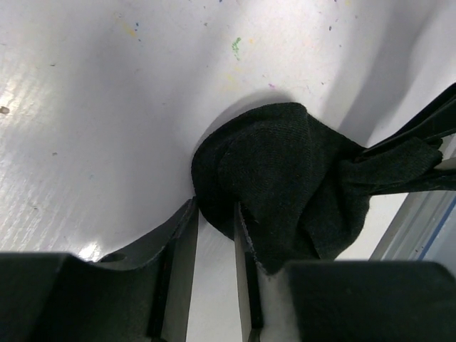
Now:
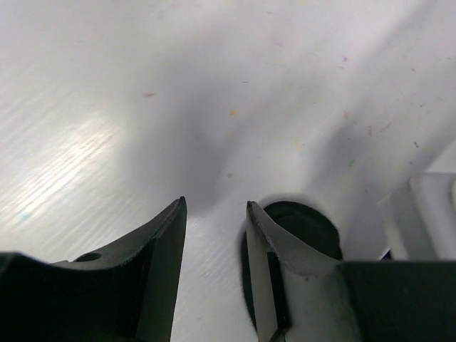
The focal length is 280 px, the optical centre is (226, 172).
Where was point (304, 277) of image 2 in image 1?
on the gripper
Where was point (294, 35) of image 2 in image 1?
out of view
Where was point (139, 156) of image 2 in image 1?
out of view
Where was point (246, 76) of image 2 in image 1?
out of view
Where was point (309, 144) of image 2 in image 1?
[148, 23]
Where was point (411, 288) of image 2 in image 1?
on the gripper
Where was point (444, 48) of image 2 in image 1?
out of view
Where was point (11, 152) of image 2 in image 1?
out of view
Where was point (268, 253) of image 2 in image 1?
on the gripper
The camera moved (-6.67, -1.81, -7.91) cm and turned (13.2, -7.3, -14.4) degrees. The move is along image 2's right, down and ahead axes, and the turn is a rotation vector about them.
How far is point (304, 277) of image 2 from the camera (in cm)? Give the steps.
In image 1: it moves with the camera, so can't triangulate
Depth ≈ 4.2 cm
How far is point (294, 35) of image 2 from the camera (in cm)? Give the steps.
In image 1: out of view, so can't triangulate
Depth ≈ 19.3 cm
